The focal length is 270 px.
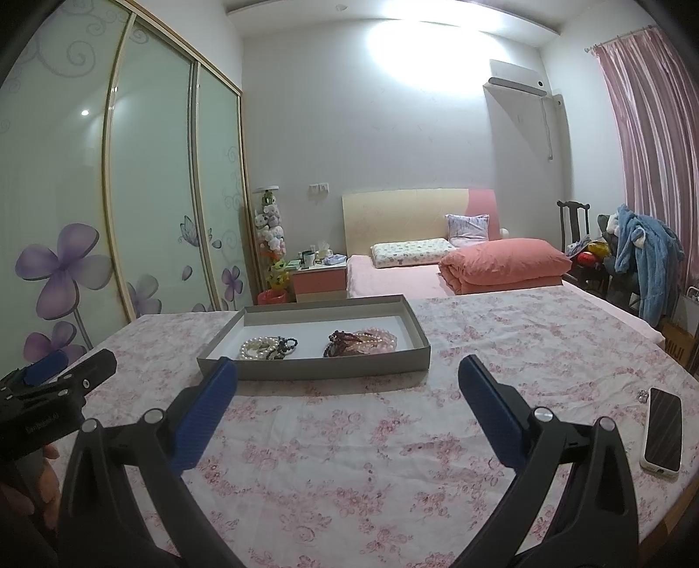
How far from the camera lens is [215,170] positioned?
1.730 metres

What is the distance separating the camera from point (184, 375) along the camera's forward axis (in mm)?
349

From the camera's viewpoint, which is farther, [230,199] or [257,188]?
[257,188]

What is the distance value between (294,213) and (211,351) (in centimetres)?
216.7

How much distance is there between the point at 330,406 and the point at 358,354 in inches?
4.14

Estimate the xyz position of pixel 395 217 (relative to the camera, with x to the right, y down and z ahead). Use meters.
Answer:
(0.417, -0.598, 2.315)

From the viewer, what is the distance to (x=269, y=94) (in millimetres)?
2057

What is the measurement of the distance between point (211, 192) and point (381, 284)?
1.367 m

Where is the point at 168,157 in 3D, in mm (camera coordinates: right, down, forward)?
(-1047, -748, 1178)

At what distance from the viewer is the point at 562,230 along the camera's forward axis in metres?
1.928

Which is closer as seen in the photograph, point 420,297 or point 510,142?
point 420,297

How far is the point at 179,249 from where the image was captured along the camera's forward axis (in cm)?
134.5

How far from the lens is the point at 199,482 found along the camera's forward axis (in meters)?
0.172

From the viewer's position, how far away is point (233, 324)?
47.2 cm

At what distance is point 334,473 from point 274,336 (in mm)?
307

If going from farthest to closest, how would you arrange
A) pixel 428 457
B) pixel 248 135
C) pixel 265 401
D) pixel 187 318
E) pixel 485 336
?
pixel 248 135 > pixel 187 318 > pixel 485 336 > pixel 265 401 > pixel 428 457

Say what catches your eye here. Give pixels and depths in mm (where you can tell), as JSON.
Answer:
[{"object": "phone", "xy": [663, 431]}, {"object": "shallow grey tray", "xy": [315, 372], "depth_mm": 331}, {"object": "white pearl string", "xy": [258, 348]}]

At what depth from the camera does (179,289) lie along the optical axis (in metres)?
1.325
